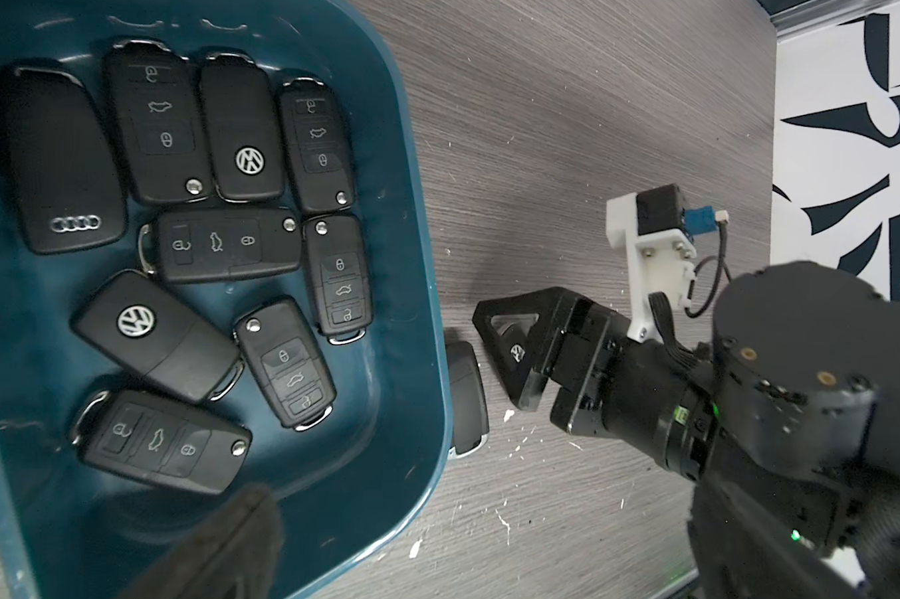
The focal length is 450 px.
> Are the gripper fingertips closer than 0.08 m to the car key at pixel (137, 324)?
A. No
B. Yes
A.
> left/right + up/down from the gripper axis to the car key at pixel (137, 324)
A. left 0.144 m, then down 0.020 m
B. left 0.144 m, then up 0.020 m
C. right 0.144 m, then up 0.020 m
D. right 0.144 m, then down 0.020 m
A.
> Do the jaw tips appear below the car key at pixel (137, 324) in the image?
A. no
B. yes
B.
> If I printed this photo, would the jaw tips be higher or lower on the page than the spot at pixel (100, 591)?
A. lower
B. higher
B.
